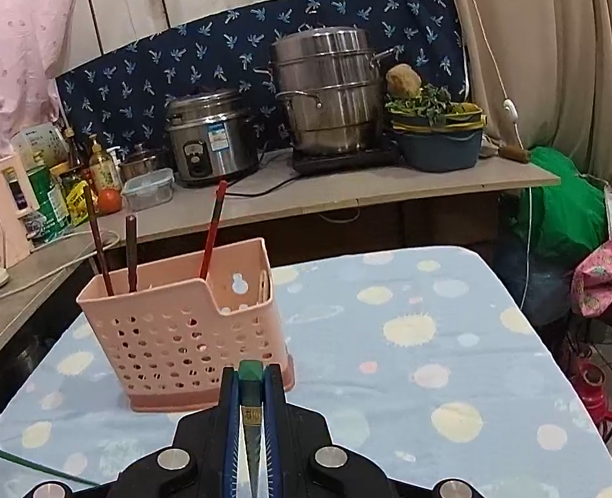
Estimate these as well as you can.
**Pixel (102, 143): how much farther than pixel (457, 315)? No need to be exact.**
36 inches

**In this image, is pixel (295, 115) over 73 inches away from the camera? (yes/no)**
no

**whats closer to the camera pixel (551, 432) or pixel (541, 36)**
pixel (551, 432)

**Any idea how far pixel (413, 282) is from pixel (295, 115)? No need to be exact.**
24 inches

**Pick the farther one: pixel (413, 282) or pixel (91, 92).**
pixel (91, 92)

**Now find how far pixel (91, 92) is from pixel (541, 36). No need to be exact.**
62 inches

